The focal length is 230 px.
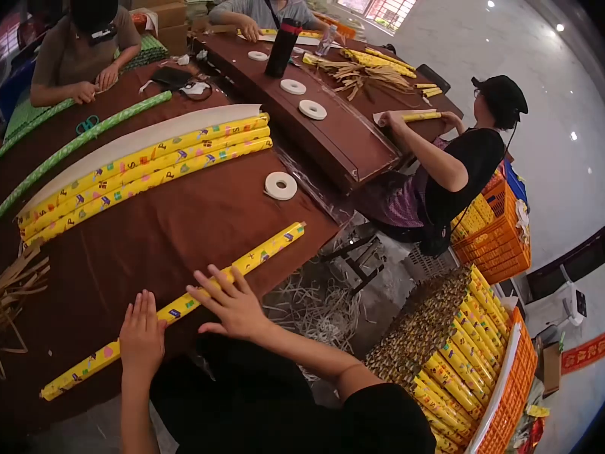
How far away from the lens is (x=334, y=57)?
0.956m

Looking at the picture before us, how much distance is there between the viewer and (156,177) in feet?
1.373

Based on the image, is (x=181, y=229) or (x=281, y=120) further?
(x=281, y=120)

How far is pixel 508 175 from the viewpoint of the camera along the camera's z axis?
4.546ft

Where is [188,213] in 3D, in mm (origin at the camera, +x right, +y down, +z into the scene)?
(-232, -28, 434)

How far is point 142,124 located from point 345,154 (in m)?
0.570

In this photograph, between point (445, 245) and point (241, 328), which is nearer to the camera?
point (241, 328)

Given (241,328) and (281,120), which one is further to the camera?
(281,120)

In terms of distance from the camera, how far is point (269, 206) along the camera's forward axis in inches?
19.68

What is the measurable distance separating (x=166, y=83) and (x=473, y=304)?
1.248m

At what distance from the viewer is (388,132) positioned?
27.76 inches

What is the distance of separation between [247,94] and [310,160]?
1.043 ft

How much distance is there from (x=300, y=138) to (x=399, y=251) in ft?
2.137

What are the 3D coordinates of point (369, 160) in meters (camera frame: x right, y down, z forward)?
(0.182, -0.180, 0.595)

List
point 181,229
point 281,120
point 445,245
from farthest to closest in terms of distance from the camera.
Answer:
1. point 445,245
2. point 281,120
3. point 181,229

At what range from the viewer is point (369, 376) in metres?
0.342

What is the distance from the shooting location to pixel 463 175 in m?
0.504

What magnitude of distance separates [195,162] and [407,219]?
0.761 meters

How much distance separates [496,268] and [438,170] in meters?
1.064

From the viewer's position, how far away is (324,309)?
124.4cm

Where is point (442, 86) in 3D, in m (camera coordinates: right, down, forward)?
(1.405, -1.386, 1.678)

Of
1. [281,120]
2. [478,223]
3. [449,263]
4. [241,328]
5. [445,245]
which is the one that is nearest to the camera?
[241,328]

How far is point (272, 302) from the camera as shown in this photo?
3.830 feet
